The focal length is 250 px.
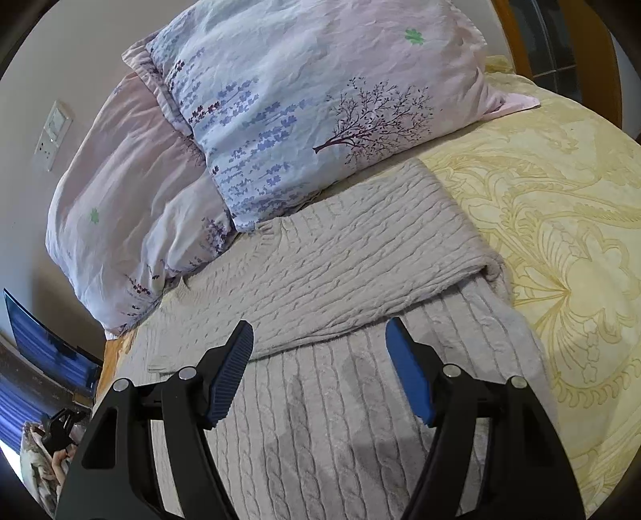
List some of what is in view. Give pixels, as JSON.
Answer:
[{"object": "beige cable-knit garment", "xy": [341, 280]}, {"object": "yellow patterned bedspread", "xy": [560, 240]}]

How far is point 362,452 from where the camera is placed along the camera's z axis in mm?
108

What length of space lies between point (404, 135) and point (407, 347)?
0.745 ft

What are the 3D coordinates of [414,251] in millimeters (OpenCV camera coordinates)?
(66, -6, 163)

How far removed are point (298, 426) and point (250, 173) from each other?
0.256 meters

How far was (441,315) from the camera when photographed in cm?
13.6

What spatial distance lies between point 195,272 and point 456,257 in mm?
363

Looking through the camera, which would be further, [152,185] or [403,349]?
[152,185]

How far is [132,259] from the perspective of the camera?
1.079 feet

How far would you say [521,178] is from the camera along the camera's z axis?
15.4 cm

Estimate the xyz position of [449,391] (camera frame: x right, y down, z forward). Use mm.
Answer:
(41, 42, 63)

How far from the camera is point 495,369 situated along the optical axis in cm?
9.8

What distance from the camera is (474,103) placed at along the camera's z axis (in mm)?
204

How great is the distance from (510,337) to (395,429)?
0.270 feet

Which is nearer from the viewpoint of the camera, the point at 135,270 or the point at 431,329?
the point at 431,329

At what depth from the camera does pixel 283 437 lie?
5.38 inches

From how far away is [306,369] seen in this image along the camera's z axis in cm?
16.4

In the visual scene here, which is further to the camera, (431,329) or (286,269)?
(286,269)
